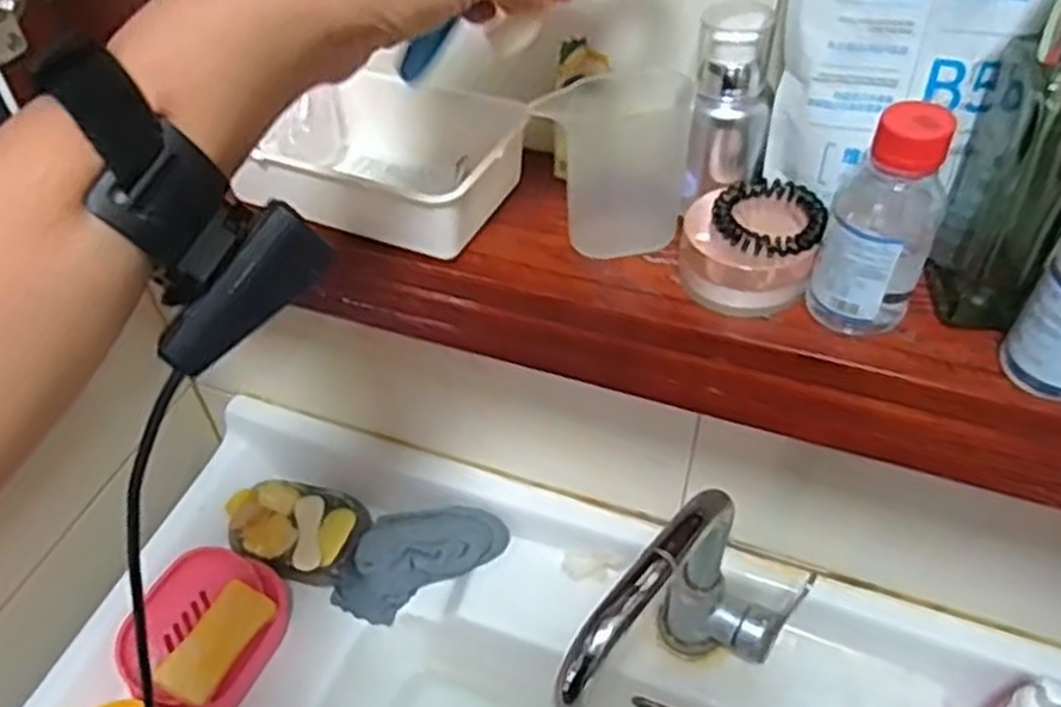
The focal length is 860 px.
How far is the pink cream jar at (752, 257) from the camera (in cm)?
42.2
